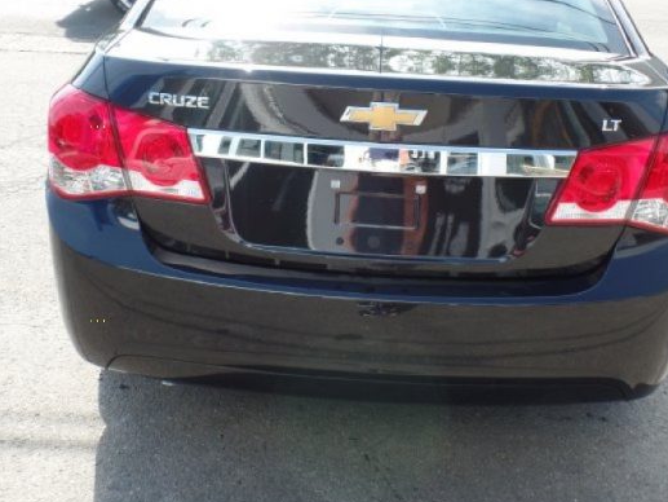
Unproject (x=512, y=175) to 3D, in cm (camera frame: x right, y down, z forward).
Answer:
(45, -19, 188)

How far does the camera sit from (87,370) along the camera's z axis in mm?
2881

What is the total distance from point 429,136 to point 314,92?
0.31 m

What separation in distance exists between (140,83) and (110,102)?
0.34 ft

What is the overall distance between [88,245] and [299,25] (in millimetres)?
895

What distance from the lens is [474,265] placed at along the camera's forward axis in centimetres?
196

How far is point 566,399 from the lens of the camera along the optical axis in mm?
2114

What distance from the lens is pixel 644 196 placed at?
6.40 ft

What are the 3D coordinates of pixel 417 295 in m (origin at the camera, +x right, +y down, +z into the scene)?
(0.22, 0.12, 1.95)

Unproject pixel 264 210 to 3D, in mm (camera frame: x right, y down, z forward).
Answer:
(-182, -107, 1952)

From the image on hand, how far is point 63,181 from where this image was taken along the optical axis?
2087 mm

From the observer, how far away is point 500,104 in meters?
1.85

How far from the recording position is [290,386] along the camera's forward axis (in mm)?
2099

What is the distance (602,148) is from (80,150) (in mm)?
1382

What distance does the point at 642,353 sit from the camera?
207 cm

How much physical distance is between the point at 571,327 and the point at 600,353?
0.13 meters

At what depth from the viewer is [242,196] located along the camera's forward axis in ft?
6.40

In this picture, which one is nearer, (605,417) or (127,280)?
(127,280)

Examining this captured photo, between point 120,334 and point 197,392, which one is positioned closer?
point 120,334

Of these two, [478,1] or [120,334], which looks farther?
[478,1]

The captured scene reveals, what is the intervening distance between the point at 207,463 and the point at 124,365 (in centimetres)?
48
